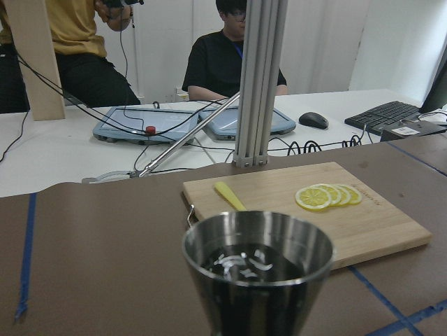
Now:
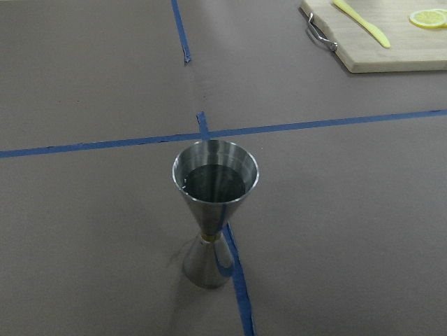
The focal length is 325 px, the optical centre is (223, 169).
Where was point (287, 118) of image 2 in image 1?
out of view
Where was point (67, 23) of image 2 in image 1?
out of view
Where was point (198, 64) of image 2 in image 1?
[34, 315]
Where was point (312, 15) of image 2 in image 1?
[193, 208]
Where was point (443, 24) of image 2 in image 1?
[330, 204]
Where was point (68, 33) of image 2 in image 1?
out of view
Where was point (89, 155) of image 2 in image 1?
out of view
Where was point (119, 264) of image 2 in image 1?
out of view
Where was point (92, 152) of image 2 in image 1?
out of view
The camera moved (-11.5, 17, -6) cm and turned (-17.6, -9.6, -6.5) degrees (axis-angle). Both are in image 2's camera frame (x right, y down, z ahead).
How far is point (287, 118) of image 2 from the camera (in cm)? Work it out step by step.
Match in image 1: out of view, so can't triangulate
Depth by eye ~ 39.6 cm
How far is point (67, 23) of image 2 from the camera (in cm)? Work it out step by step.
Match in image 1: out of view, so can't triangulate
Depth by eye ~ 52.9 cm
